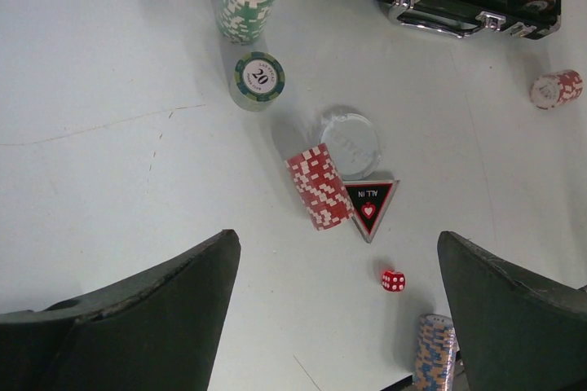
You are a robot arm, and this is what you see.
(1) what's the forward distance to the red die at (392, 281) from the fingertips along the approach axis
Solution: approx. 7.3 centimeters
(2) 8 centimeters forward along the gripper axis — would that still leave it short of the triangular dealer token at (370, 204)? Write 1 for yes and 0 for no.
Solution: 1
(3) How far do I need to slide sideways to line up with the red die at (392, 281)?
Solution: right 5.4 centimeters
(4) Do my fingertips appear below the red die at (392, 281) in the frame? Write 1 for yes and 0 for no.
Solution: 0
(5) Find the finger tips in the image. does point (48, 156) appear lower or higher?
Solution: higher
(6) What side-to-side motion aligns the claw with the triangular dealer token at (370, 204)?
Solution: right 3.2 centimeters
